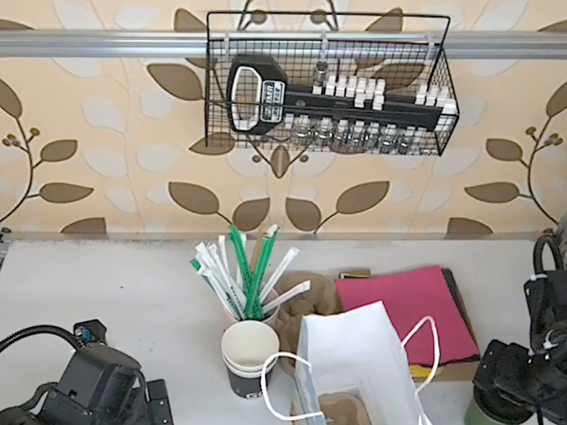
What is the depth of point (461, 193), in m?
1.175
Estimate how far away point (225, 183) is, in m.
1.161
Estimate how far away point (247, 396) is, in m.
0.978
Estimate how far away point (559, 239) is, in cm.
124.3
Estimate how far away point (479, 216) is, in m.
1.226
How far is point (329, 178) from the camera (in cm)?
114.9
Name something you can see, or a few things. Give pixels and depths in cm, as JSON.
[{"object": "stack of paper cups", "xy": [247, 345], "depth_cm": 91.7}, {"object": "single brown pulp cup carrier", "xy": [345, 414], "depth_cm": 95.5}, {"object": "magenta paper napkin stack", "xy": [425, 307], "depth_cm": 105.4}, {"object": "green wrapped straw", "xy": [254, 272], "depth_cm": 97.3}, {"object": "black handheld tool in basket", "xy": [259, 97], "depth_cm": 85.3}, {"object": "white wrapped straw", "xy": [213, 263], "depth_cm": 94.3}]
